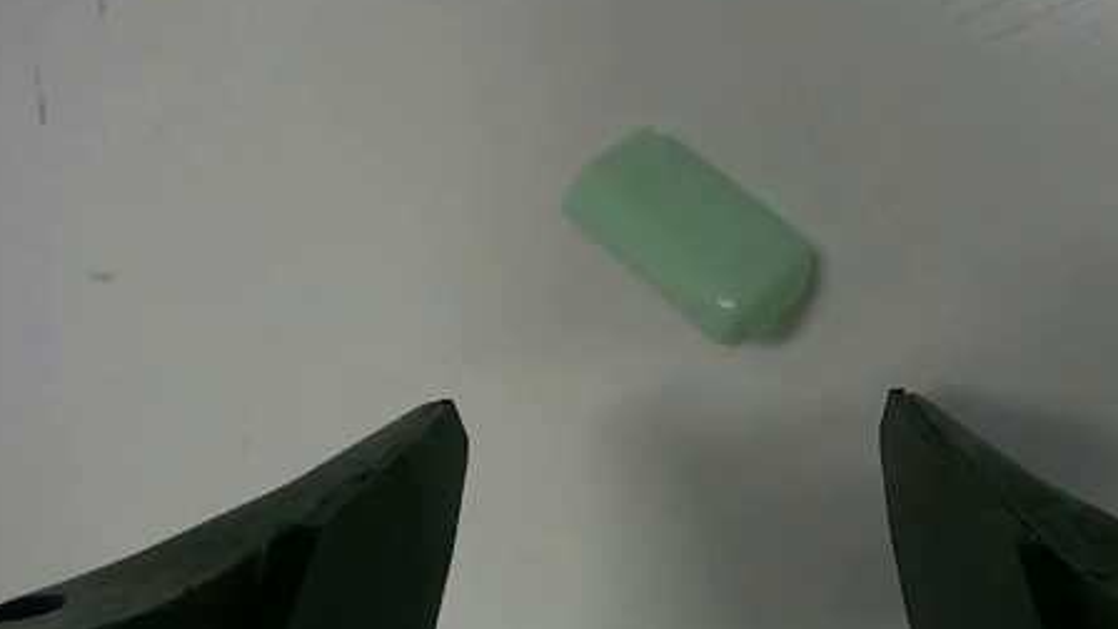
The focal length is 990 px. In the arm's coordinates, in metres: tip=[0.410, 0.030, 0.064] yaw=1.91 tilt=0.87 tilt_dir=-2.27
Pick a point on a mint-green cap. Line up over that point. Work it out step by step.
Mint-green cap: at (732, 265)
Going straight down, the gripper lands at: (780, 370)
Error right in the picture ~ -0.001 m
Error up in the picture ~ 0.021 m
Picture right, in the arm's axes = (cos(yaw), sin(yaw)) = (cos(1.91), sin(1.91)) = (-0.333, 0.943)
Picture up, in the arm's axes = (-sin(yaw), cos(yaw)) = (-0.943, -0.333)
Move = error right * picture right + error up * picture up = -0.001 * (-0.333, 0.943) + 0.021 * (-0.943, -0.333) = (-0.019, -0.008) m
Goal = tip + move = (0.410, 0.030) + (-0.019, -0.008) = (0.391, 0.022) m
Distance to move = sqrt((-0.019)**2 + (-0.008)**2) = 0.021 m
Lined up before the move (within 0.02 m)? 0.021 >= 0.02, so no
